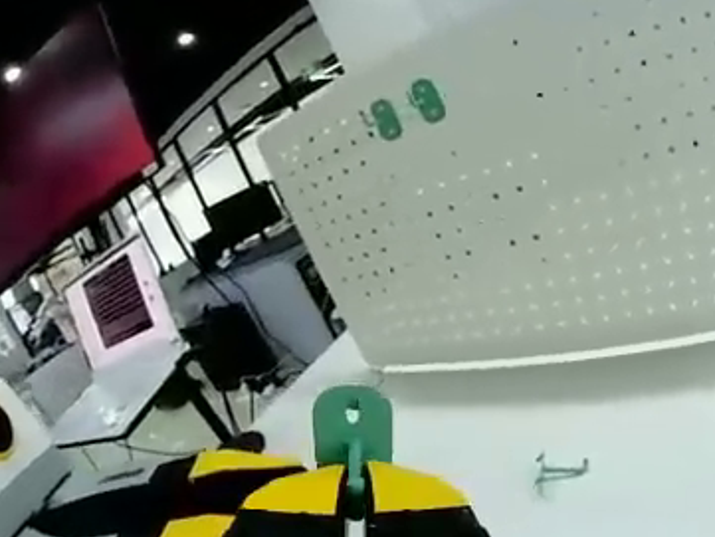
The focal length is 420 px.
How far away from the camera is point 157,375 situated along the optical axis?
680 mm

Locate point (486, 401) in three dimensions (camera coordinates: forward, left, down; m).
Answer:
(0.435, -0.143, 0.148)

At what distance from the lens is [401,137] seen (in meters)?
0.415

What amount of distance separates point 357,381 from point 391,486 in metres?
0.524

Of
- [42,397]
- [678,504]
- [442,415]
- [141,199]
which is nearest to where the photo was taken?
[678,504]

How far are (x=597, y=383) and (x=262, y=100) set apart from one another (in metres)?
4.359

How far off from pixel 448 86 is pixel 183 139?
17.948 feet

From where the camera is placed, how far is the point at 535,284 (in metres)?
0.409

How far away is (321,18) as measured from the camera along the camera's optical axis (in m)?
2.610

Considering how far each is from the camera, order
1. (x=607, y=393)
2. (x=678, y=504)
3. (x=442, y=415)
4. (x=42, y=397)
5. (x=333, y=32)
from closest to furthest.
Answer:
(x=678, y=504), (x=607, y=393), (x=442, y=415), (x=333, y=32), (x=42, y=397)

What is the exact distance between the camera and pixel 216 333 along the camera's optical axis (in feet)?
8.348

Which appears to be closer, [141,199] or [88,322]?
[88,322]

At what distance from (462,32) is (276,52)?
4010mm

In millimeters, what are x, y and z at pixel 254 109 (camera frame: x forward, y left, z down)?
(4198, 1107, -1710)

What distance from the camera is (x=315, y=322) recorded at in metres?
2.380

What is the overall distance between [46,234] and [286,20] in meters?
3.709

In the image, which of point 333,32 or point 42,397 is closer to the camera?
point 333,32

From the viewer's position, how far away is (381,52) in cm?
252.2

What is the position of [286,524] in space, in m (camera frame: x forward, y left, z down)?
(0.073, 0.014, 0.052)

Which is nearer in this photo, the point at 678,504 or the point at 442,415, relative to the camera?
the point at 678,504

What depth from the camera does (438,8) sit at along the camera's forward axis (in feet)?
7.889

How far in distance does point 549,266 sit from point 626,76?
0.665ft

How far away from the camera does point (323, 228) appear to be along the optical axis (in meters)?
0.531
